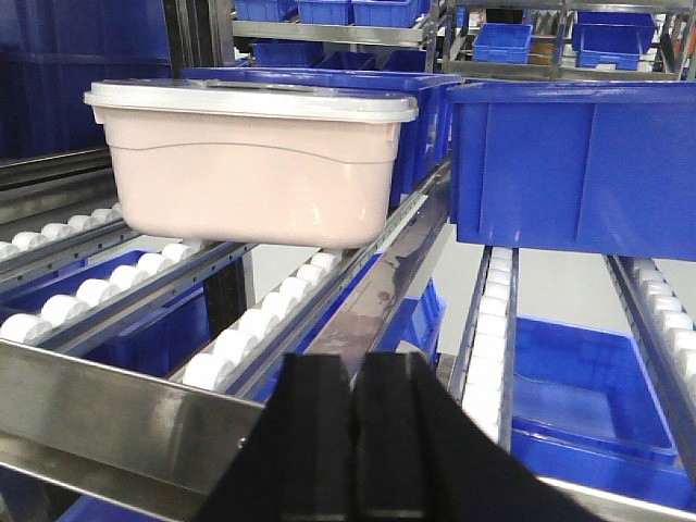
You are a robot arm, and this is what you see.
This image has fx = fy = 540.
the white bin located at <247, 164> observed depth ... 51.0 cm
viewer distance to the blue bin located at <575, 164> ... 55.1 cm
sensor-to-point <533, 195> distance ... 57.4 cm
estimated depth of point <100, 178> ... 74.4 cm
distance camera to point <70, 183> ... 70.1 cm
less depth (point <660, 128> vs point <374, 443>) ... point <374, 443>
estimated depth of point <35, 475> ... 33.0 cm
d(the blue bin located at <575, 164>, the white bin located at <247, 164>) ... 32.9 cm
